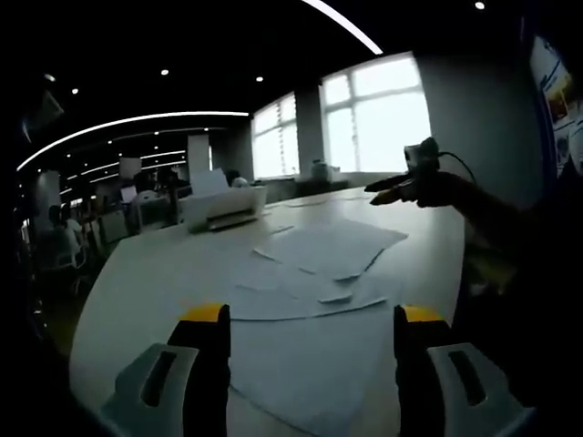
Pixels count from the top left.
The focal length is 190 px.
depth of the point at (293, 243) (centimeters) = 54
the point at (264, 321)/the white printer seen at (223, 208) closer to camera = point at (264, 321)
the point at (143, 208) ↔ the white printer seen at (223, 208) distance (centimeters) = 180
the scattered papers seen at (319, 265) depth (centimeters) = 40
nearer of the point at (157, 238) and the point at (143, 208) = point at (157, 238)
